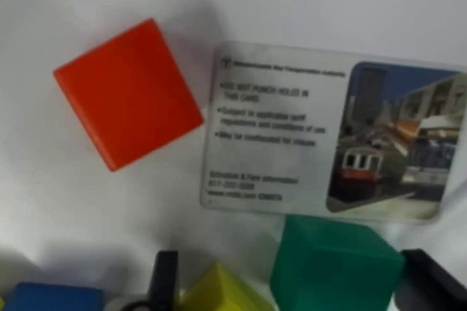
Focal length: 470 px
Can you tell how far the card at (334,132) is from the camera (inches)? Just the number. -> 6.1
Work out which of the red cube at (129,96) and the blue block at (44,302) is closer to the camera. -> red cube
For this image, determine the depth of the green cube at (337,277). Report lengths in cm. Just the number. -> 14.0
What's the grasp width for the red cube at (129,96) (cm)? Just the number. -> 2.8
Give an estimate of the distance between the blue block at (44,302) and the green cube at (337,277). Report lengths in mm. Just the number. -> 93
